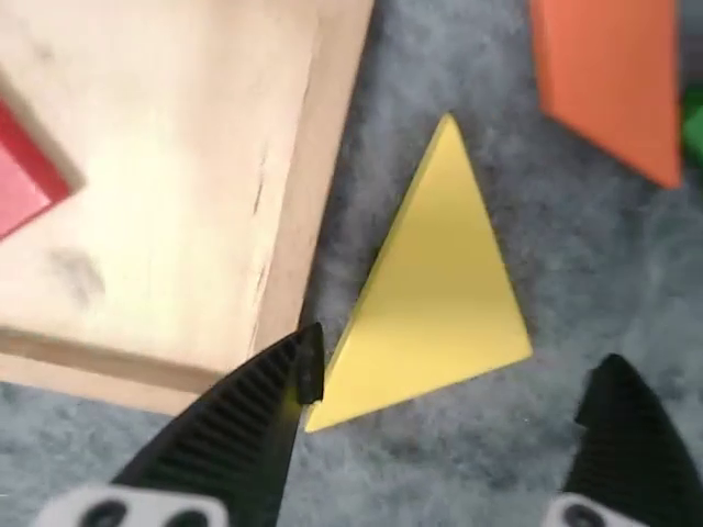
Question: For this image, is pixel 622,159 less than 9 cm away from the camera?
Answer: no

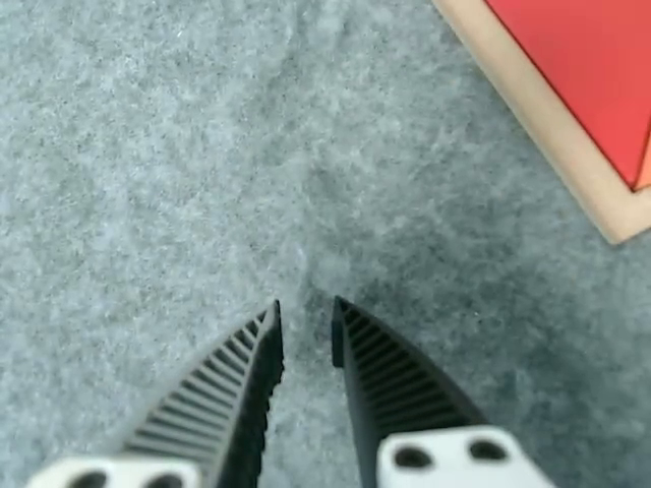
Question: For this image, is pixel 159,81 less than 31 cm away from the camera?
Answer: yes

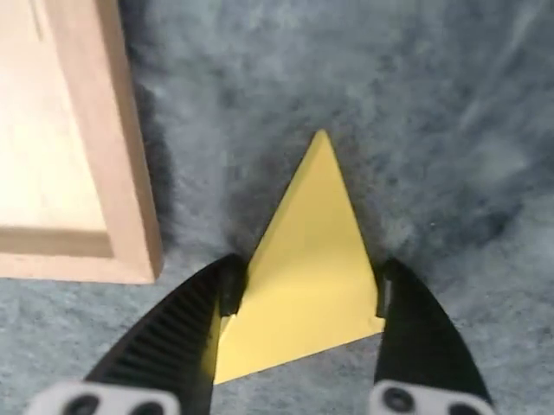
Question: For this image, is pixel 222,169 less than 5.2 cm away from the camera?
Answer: no

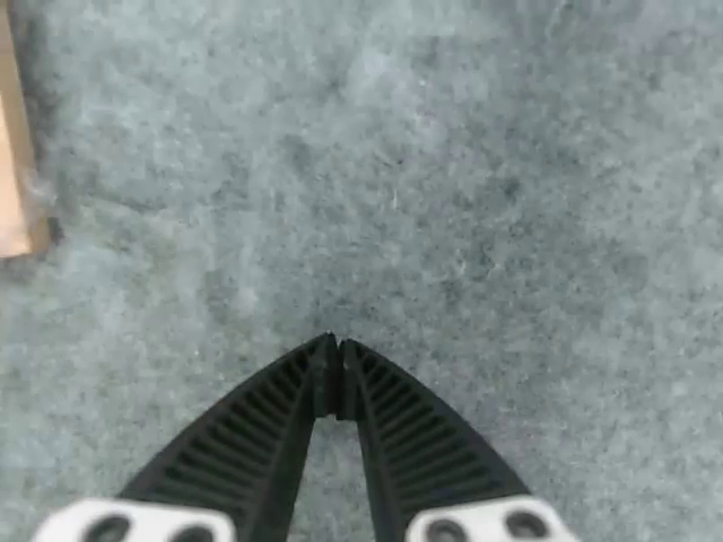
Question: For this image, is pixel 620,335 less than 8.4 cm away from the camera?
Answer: no

